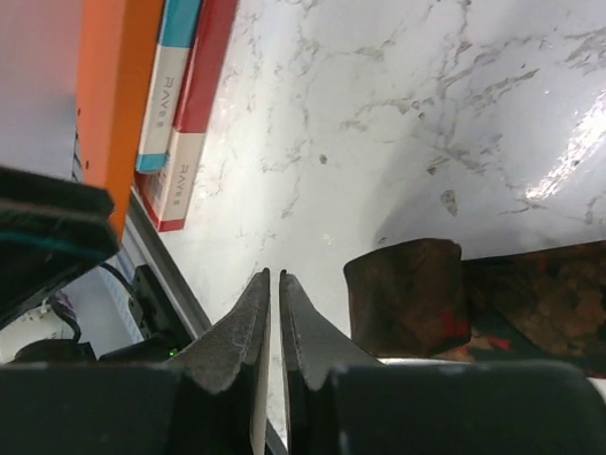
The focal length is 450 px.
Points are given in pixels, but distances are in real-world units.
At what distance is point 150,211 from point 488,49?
0.28 m

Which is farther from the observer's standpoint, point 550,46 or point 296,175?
point 296,175

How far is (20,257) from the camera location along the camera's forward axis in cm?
12.8

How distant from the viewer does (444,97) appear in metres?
0.18

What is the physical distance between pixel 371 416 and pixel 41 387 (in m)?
0.02

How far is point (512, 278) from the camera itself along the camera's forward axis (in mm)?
164

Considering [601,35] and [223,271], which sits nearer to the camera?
[601,35]

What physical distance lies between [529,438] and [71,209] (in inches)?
7.29

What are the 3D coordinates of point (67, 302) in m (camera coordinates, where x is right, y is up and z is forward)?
(-0.366, -0.117, 0.677)

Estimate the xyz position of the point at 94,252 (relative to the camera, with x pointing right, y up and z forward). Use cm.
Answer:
(-6.6, -0.8, 13.8)

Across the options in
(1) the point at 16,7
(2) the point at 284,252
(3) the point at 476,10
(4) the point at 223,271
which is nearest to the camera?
(3) the point at 476,10

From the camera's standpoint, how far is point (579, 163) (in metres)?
0.15

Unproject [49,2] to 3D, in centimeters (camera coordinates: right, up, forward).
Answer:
(-24.7, 21.9, 41.8)

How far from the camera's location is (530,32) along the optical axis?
0.511ft

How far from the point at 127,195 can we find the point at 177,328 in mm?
128

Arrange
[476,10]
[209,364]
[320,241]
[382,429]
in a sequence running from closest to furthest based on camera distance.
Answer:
1. [382,429]
2. [209,364]
3. [476,10]
4. [320,241]

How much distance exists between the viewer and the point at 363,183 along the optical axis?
0.725ft

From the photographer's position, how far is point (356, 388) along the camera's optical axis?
0.03 m

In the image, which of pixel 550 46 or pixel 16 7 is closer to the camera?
pixel 550 46

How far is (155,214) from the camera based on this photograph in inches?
14.02

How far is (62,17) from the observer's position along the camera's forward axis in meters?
0.43

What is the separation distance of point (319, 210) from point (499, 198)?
0.10 metres
